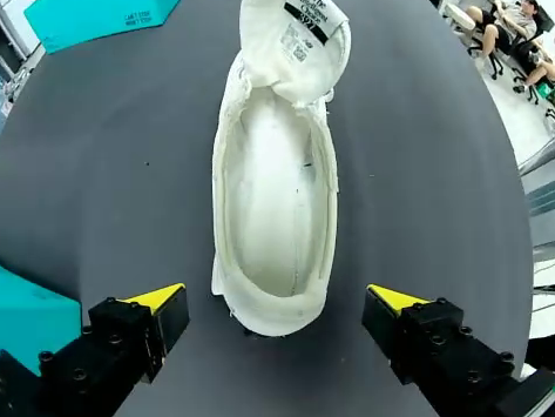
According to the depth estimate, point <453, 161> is 271 mm from the camera.
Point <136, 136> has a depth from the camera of 240 mm.
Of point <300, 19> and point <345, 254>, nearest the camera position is point <300, 19>.
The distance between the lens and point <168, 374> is 183 mm.
